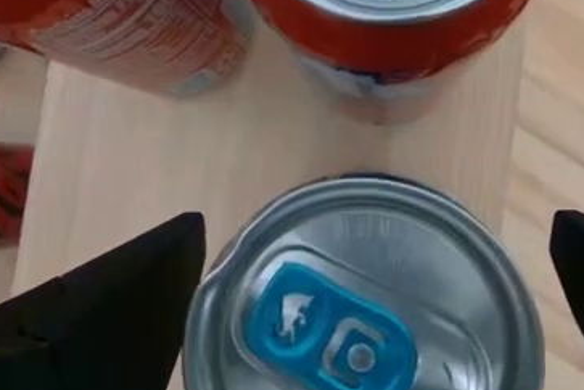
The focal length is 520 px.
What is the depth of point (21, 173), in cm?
29.6
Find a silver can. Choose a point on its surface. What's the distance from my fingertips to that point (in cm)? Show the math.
Where the fingertips would meet: pixel (385, 229), depth ≈ 10.9 cm
Silver can: pixel (362, 327), depth ≈ 9.1 cm
Ahead = object depth - fingertip depth = 9.1 - 10.9 = -1.8 cm
Right of the fingertips ≈ -0.6 cm
Down from the fingertips ≈ 1.4 cm
Distance = √(ahead² + right² + down²) = √((-1.8)² + (-0.6)² + 1.4²) = 2.4 cm
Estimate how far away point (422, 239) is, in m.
0.098
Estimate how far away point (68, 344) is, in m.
0.061
